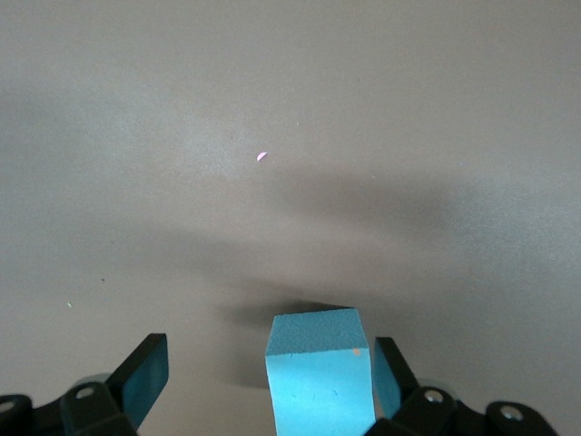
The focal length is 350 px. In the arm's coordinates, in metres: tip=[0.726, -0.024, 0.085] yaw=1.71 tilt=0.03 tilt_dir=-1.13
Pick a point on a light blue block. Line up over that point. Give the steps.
Light blue block: at (318, 350)
Going straight down, the gripper lands at: (283, 296)
Gap right in the image ≈ 0.023 m
Gap up in the image ≈ -0.014 m
Image right, in the arm's axes = (cos(yaw), sin(yaw)) = (cos(1.71), sin(1.71)) = (-0.139, 0.990)
Image up, in the arm's axes = (-sin(yaw), cos(yaw)) = (-0.990, -0.139)
Move = gap right × image right + gap up × image up = 0.023 × (-0.139, 0.990) + (-0.014) × (-0.990, -0.139) = (0.011, 0.025) m
Target = tip + move = (0.726, -0.024) + (0.011, 0.025) = (0.737, 0.001) m
Distance to move = √(0.011² + 0.025²) = 0.027 m
Lined up before the move (within 0.02 m)? 0.027 ≥ 0.02, so no
